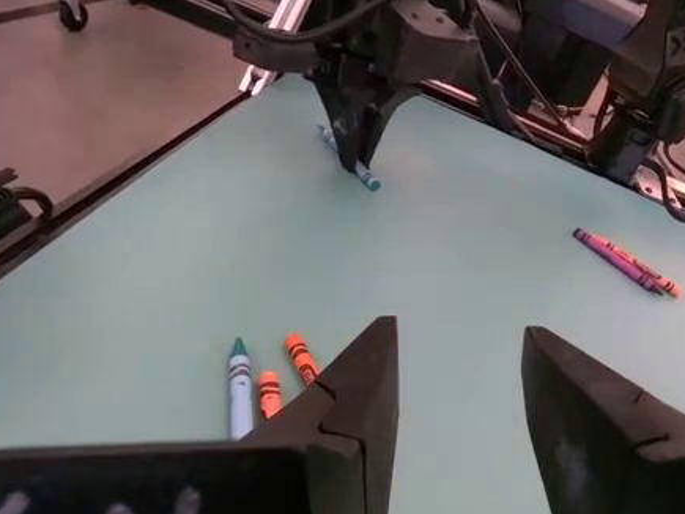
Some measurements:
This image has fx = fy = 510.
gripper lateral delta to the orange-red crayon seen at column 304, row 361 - 0.065 m to the left
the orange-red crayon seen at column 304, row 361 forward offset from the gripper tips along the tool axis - 0.113 m
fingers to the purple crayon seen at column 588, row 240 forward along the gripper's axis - 0.328 m
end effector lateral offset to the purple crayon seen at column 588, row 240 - 0.137 m to the right
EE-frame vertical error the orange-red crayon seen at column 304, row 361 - 0.074 m down
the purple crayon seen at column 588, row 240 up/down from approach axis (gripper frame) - 0.085 m down
